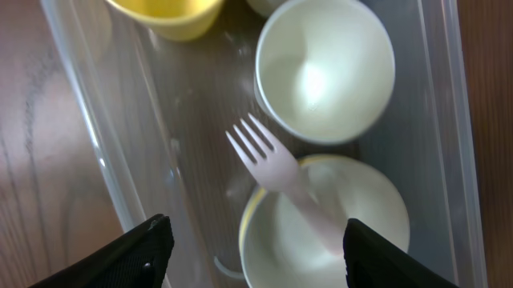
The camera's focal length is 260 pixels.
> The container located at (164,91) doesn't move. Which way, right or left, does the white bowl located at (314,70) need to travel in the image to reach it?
left
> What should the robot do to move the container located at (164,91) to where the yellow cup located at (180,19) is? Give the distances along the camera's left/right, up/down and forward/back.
right: 4 cm / up: 1 cm / back: 9 cm
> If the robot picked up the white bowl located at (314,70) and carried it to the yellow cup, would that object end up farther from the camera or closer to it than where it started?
closer
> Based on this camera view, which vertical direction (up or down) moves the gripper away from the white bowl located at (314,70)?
down
